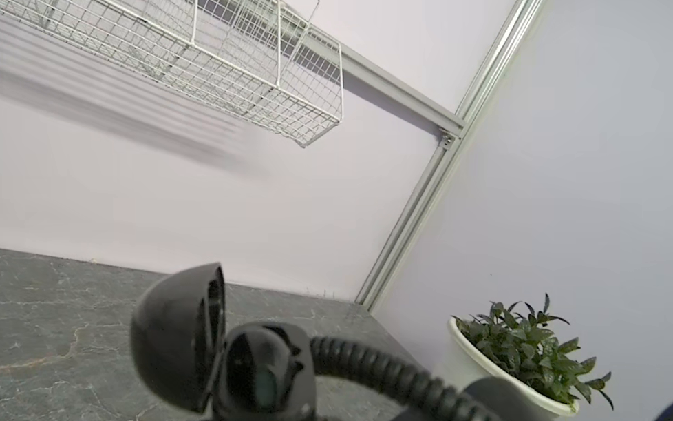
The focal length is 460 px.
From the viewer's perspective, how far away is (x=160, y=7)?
51.8 centimetres

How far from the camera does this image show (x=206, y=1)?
21.20 inches

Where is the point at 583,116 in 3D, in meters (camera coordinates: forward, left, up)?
(0.855, -0.400, 0.150)

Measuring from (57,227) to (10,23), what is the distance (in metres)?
0.243

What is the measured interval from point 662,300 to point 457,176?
1.193 feet

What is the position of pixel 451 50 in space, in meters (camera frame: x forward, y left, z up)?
(0.869, -0.197, 0.269)

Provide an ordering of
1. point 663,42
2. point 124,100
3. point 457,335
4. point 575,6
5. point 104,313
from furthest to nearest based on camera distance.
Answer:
1. point 575,6
2. point 663,42
3. point 457,335
4. point 124,100
5. point 104,313

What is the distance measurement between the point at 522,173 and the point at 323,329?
17.34 inches

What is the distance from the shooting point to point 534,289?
0.855 metres

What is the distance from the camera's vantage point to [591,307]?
0.800 m

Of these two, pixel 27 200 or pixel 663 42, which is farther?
pixel 663 42

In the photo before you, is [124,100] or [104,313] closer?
[104,313]

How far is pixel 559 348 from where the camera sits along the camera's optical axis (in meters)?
0.628

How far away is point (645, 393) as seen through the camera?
744 mm

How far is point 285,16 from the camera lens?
0.602 m

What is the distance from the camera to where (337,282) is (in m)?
0.970

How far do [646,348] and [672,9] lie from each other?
48.0cm

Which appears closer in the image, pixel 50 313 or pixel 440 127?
pixel 50 313

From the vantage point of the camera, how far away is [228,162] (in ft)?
2.259

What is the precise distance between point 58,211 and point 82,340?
0.187 metres

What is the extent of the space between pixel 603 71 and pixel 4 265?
36.69 inches

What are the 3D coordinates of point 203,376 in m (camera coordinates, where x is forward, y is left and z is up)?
(0.085, 0.025, -0.029)

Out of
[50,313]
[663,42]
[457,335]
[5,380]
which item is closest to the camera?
[5,380]
